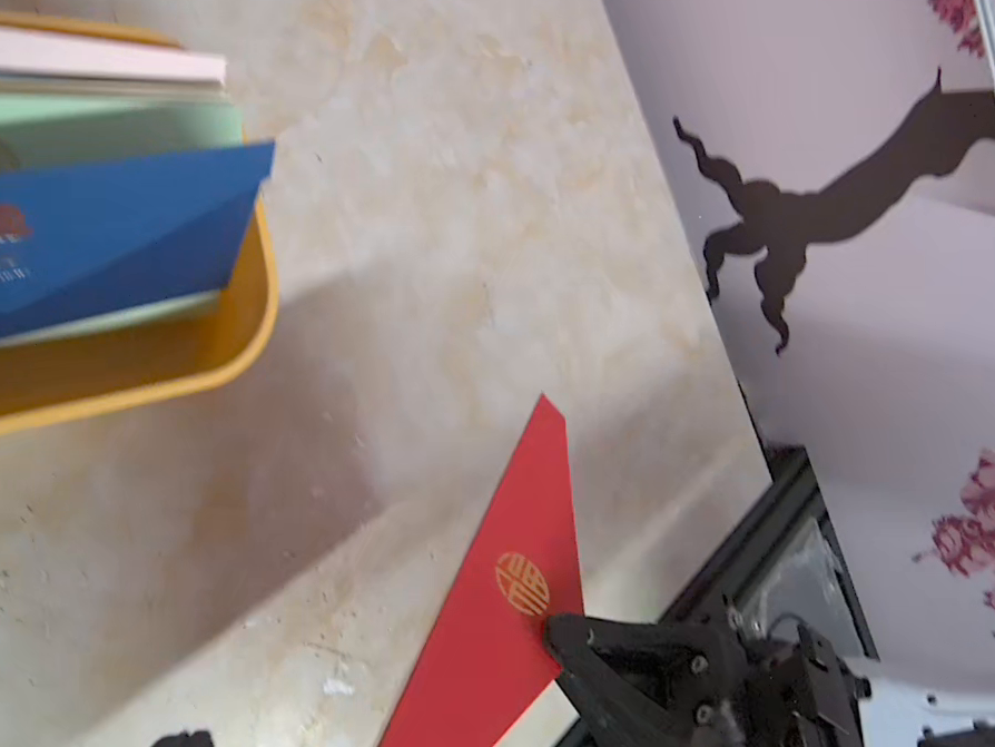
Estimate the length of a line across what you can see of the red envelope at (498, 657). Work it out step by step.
Actual span ≈ 4.8 cm
Edge pixels: (433, 627), (552, 683)
Span in the image = sqrt((552 - 433)^2 + (683 - 627)^2) = 132 px
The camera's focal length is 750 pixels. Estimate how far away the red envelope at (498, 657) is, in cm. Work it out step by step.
Depth = focal length * actual span / span in the image = 750 * 4.8 / 132 = 27.3 cm
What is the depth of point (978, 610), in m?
0.748
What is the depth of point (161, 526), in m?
0.389
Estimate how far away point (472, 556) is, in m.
0.292
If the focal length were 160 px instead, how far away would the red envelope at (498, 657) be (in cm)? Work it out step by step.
Depth = focal length * actual span / span in the image = 160 * 4.8 / 132 = 5.8 cm
